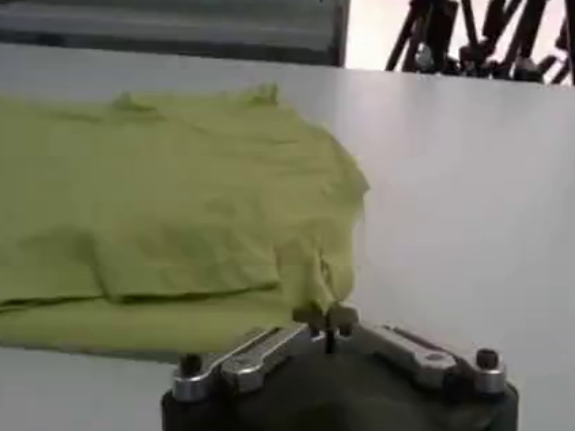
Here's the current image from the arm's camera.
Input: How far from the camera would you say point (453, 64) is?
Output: approximately 112.4 cm
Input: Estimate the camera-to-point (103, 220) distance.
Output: approximately 31.0 cm
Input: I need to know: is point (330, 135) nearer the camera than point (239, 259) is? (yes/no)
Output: no
